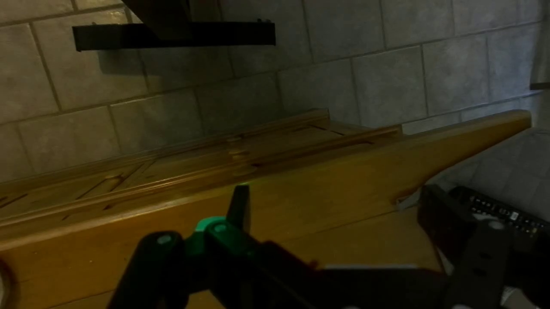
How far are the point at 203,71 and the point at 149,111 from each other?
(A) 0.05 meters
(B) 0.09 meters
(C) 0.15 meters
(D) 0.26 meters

D

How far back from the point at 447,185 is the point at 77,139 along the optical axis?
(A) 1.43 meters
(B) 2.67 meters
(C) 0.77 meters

C

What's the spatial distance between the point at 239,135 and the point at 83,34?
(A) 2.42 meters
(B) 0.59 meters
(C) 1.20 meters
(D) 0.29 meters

B

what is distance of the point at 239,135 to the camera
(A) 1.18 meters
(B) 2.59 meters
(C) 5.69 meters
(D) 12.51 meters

A

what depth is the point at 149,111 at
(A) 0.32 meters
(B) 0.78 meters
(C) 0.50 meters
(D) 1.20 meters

D

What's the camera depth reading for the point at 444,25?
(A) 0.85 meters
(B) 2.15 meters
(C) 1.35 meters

C

